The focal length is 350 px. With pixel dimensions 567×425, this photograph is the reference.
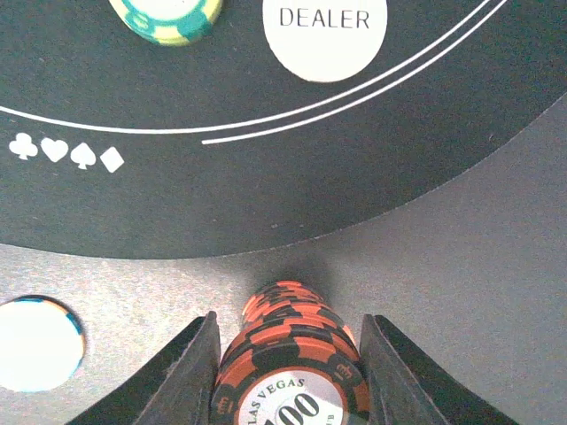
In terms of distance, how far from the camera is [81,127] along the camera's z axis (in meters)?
0.131

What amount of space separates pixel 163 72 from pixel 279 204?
0.067 metres

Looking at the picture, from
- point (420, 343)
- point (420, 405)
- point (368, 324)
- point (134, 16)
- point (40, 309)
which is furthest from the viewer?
point (420, 343)

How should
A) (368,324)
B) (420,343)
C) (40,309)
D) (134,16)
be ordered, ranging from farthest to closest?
(420,343)
(40,309)
(134,16)
(368,324)

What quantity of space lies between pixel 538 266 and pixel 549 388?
63 mm

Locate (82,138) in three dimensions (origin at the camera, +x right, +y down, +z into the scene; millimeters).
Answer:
(-75, -29, 131)

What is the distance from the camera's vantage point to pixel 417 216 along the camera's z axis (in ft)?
0.494

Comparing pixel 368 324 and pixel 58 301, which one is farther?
pixel 58 301

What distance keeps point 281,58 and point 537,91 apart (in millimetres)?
109

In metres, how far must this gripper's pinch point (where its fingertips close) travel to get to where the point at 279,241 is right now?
0.053

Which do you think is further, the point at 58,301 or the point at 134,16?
the point at 58,301

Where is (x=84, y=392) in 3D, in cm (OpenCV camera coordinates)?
(-8.4, 7.7, 14.8)

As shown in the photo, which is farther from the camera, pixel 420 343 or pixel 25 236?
pixel 420 343

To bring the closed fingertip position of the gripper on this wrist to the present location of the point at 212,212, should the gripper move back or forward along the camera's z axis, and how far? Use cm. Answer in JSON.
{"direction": "forward", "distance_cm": 4.4}

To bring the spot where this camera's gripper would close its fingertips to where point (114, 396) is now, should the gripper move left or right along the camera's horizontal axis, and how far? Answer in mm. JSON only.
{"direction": "left", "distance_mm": 29}

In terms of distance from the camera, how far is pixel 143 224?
138 mm

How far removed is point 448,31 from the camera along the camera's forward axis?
0.138m

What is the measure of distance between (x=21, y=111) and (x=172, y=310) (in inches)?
3.77

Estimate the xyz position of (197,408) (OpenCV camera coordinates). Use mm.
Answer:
(-19, 44, 78)

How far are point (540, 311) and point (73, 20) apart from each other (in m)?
0.234

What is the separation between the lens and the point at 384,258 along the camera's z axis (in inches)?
5.98

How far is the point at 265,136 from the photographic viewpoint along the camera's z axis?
13.7 cm

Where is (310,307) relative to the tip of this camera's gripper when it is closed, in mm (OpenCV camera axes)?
(6, -5, 9)

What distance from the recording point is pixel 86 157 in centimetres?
13.2

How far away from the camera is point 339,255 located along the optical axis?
0.150 metres

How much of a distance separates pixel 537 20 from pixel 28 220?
21.9 centimetres

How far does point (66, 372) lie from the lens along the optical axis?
0.142m
